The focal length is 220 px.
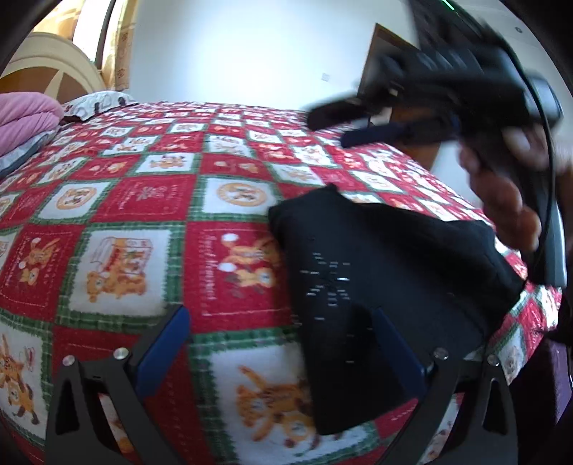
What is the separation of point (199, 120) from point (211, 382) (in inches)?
24.71

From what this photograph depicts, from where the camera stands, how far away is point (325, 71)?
1827 mm

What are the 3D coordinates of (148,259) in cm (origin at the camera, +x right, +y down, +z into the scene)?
(-9.1, 1.1, 13.2)

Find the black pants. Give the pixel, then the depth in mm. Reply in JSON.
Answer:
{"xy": [386, 279], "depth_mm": 135}

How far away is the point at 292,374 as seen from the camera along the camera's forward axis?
103 mm

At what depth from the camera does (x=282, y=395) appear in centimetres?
9.4

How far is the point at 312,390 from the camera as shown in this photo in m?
0.091

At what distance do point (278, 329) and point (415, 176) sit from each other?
671 millimetres

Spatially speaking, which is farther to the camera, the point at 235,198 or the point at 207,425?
the point at 235,198

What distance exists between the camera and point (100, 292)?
10.4 cm

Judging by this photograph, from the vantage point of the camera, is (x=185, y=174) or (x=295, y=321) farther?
(x=185, y=174)

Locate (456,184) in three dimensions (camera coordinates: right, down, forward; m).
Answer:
(1.971, -0.661, 1.784)

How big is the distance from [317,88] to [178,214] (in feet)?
8.274

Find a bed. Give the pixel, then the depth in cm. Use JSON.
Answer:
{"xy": [150, 200], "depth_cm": 18.1}

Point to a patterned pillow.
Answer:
[96,103]

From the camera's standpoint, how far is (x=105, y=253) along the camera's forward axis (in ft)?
0.407

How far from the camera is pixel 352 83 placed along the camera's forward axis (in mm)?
1969

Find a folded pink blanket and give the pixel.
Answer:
(25, 114)

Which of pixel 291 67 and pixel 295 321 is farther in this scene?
pixel 291 67

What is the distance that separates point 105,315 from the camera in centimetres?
9.5

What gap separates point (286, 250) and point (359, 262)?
51 millimetres
